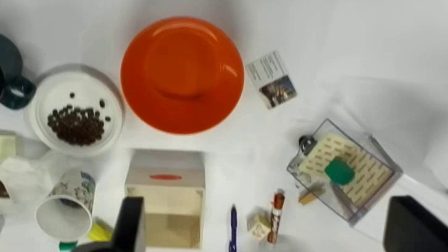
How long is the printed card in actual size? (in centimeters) I make the printed card about 8.1 centimetres.
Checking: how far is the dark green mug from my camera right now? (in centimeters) Depth: 64.5 centimetres.
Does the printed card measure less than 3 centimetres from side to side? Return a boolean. False
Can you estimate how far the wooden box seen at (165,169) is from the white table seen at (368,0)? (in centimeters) My estimate is 39.5 centimetres.
